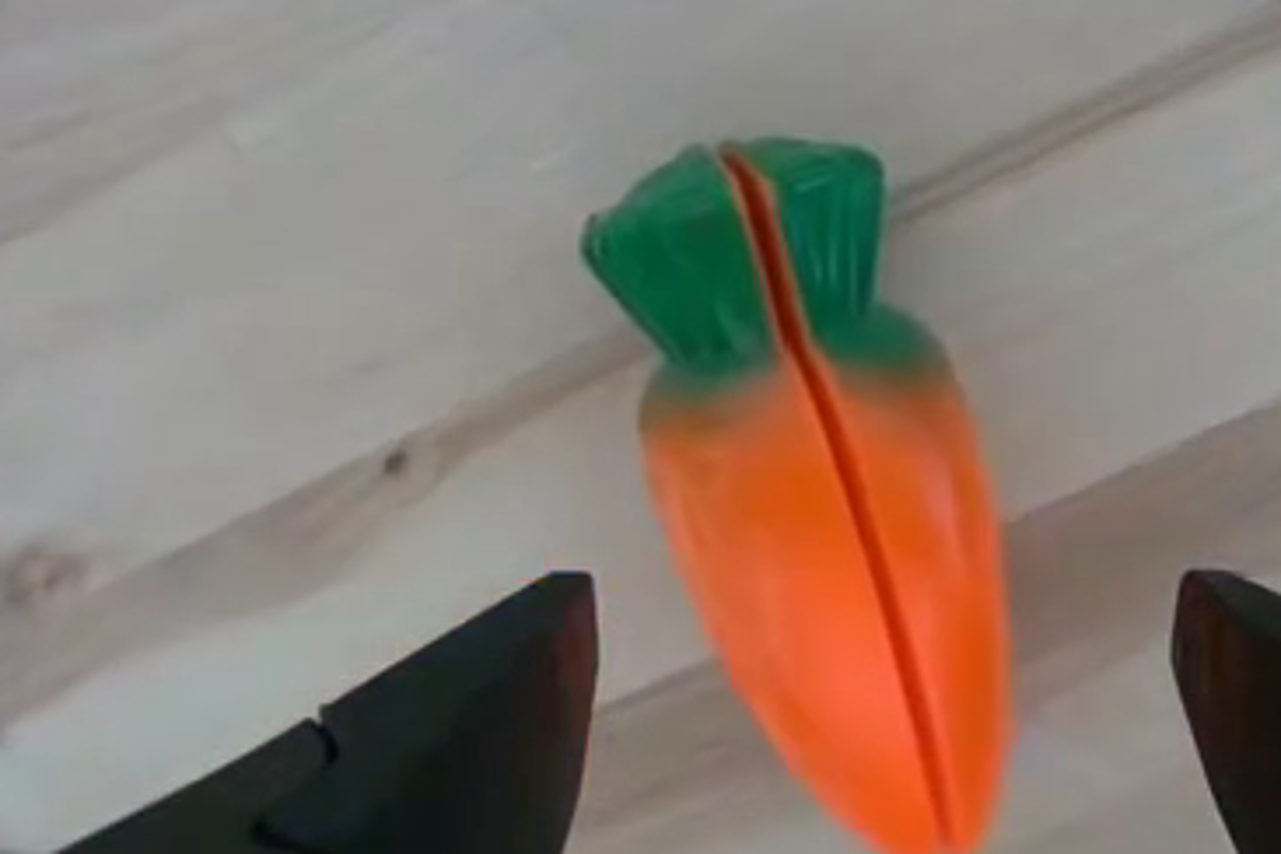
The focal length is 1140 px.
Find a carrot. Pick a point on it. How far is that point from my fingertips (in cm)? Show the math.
Where the fingertips would meet: at (901, 633), depth: about 11.0 cm
Carrot: at (806, 425), depth: about 11.8 cm
Forward = object depth - fingertip depth = 11.8 - 11.0 = 0.8 cm
Right of the fingertips: about -0.9 cm
Down from the fingertips: about -2.0 cm
Total distance = sqrt(forward^2 + right^2 + down^2) = sqrt(0.8^2 + (-0.9)^2 + (-2.0)^2) = 2.3 cm
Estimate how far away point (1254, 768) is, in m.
0.092
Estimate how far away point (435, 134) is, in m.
0.144
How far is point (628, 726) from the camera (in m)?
0.166
